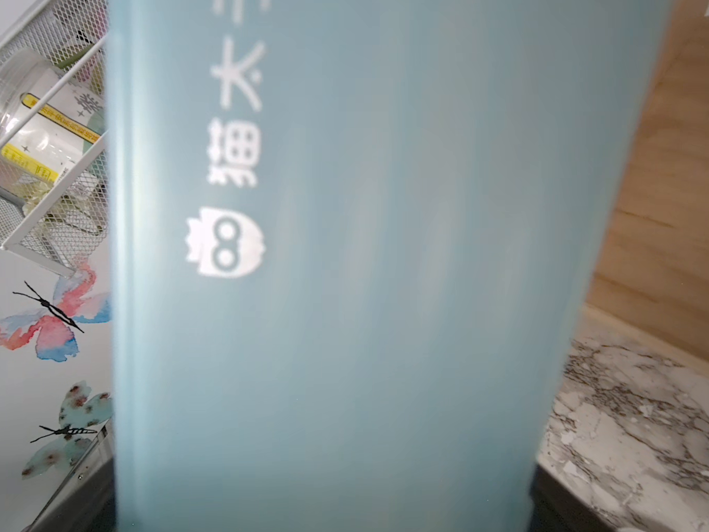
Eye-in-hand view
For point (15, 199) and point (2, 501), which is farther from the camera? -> Of point (15, 199) and point (2, 501), the one sitting further away is point (2, 501).
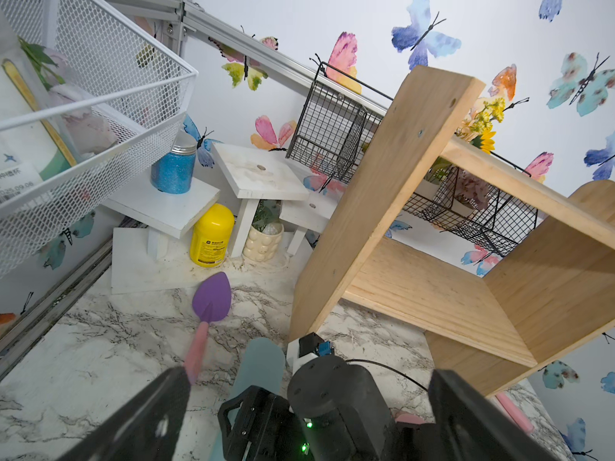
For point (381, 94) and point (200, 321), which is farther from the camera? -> Of point (381, 94) and point (200, 321), the one sitting further away is point (381, 94).
